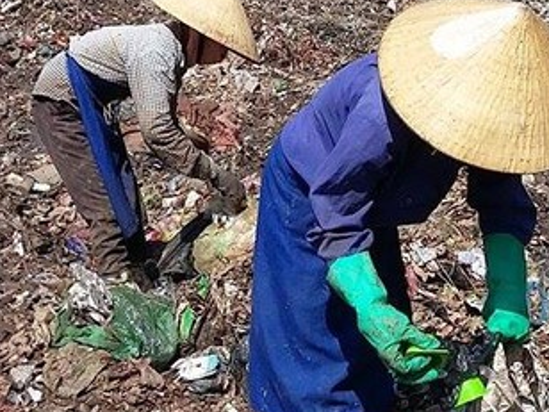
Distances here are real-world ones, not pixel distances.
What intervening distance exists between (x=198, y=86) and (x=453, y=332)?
319cm

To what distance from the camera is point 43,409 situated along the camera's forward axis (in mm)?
3052

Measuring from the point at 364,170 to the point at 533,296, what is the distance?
1651 millimetres

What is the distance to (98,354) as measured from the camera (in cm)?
319

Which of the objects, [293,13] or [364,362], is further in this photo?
[293,13]

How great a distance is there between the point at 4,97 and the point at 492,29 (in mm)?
4664

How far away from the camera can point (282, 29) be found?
694cm

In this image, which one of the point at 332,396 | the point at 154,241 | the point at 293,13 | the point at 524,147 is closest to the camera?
the point at 524,147

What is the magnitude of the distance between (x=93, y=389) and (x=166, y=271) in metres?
0.69

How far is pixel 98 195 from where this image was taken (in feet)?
11.9

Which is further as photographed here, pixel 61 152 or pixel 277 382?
pixel 61 152

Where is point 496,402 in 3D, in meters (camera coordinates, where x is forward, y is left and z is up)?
(2.09, -0.46, -0.41)

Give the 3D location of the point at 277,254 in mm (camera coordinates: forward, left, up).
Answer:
(2218, -6, -105)

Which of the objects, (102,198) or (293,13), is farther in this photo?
(293,13)

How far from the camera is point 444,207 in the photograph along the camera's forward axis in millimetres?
4454

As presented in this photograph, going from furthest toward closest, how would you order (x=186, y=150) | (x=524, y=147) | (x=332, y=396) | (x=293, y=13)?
(x=293, y=13) > (x=186, y=150) > (x=332, y=396) > (x=524, y=147)

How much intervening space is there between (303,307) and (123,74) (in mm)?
1448

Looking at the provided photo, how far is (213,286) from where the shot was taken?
11.3 ft

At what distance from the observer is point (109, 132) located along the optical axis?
3.53m

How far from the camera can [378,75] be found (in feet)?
6.05

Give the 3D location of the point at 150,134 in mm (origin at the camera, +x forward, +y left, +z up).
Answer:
(3080, 373, 216)

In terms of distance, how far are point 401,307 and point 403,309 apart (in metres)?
0.02

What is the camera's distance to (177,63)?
3116 mm
